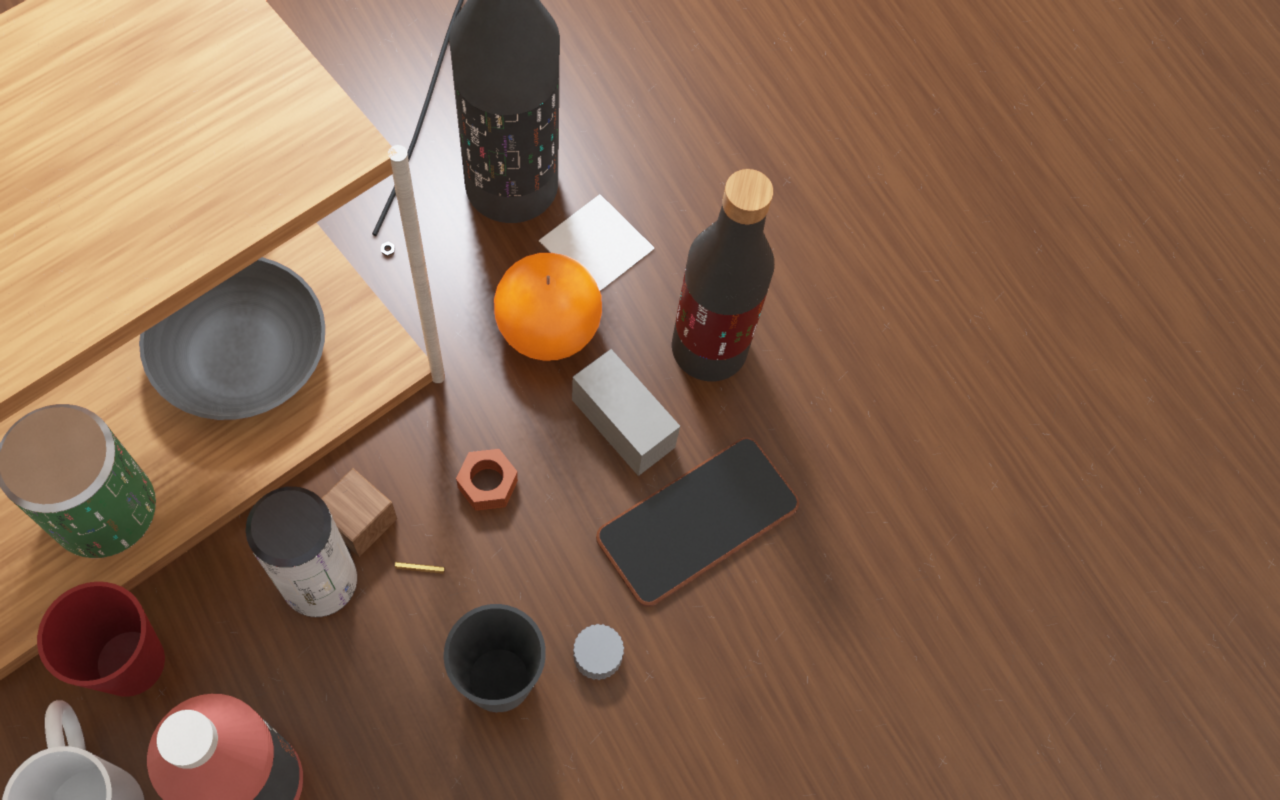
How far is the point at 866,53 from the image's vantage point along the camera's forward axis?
119.9cm

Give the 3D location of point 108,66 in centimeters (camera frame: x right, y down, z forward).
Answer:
(-30.0, -18.8, 78.4)

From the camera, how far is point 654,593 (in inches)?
39.11

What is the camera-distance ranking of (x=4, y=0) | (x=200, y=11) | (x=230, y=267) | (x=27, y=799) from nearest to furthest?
1. (x=230, y=267)
2. (x=200, y=11)
3. (x=27, y=799)
4. (x=4, y=0)

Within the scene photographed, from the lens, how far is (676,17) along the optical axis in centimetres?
120.2

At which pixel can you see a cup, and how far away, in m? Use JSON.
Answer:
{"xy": [100, 640], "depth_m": 0.951}

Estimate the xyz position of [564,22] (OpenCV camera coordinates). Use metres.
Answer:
(-0.065, -0.324, 1.192)

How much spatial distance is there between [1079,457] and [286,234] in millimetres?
625

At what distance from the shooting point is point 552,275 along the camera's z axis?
101.3cm

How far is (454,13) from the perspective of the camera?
1184mm

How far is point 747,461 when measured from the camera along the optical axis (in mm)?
1037

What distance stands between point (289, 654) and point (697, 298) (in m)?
0.38

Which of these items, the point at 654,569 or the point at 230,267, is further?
the point at 654,569

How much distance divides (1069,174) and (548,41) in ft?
1.57

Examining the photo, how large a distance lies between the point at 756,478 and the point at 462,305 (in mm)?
265

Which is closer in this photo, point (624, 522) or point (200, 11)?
point (200, 11)

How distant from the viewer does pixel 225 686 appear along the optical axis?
958 mm

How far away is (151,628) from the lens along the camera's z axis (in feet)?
2.99
